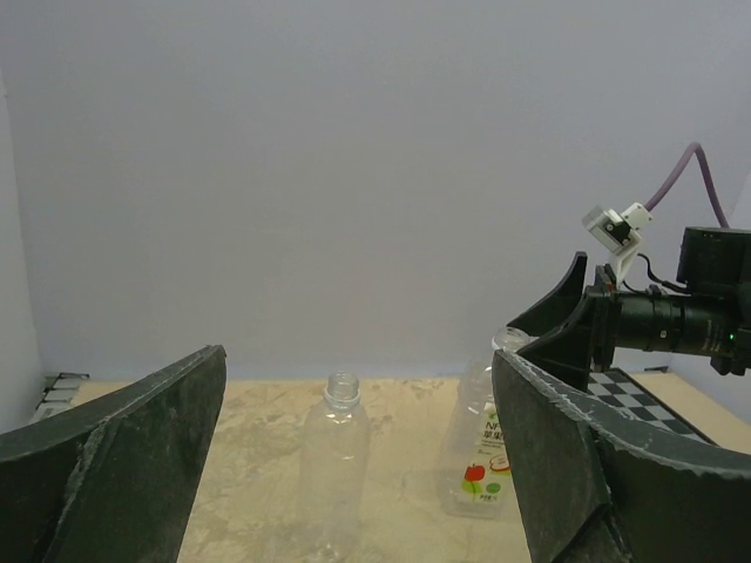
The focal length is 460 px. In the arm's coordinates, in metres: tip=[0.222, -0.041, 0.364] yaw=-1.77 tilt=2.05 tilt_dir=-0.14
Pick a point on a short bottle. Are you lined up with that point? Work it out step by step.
Short bottle: at (473, 462)
Where the gripper would land if lowered straight down: below the picture
Gap right in the picture ≈ 0.148 m
Gap up in the picture ≈ 0.272 m
Picture right, in the arm's axes = (cos(yaw), sin(yaw)) = (cos(-1.77), sin(-1.77)) = (-0.198, -0.980)
Picture up, in the arm's axes = (-sin(yaw), cos(yaw)) = (0.980, -0.198)
Move = gap right × picture right + gap up × picture up = 0.148 × (-0.198, -0.980) + 0.272 × (0.980, -0.198) = (0.237, -0.199) m
Goal = tip + move = (0.222, -0.041) + (0.237, -0.199) = (0.459, -0.240) m
Distance to move = √(0.237² + (-0.199)²) = 0.309 m
Lined up (within 0.02 m)? 0.309 ≥ 0.02, so no
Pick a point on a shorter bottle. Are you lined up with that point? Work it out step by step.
Shorter bottle: at (337, 425)
Where the gripper would land if lowered straight down: below the picture
Gap right in the picture ≈ -0.005 m
Gap up in the picture ≈ 0.203 m
Picture right, in the arm's axes = (cos(yaw), sin(yaw)) = (cos(-1.77), sin(-1.77)) = (-0.198, -0.980)
Picture up, in the arm's axes = (-sin(yaw), cos(yaw)) = (0.980, -0.198)
Move = gap right × picture right + gap up × picture up = -0.005 × (-0.198, -0.980) + 0.203 × (0.980, -0.198) = (0.200, -0.035) m
Goal = tip + move = (0.222, -0.041) + (0.200, -0.035) = (0.422, -0.076) m
Distance to move = √(0.200² + (-0.035)²) = 0.203 m
Lined up (within 0.02 m)? 0.203 ≥ 0.02, so no
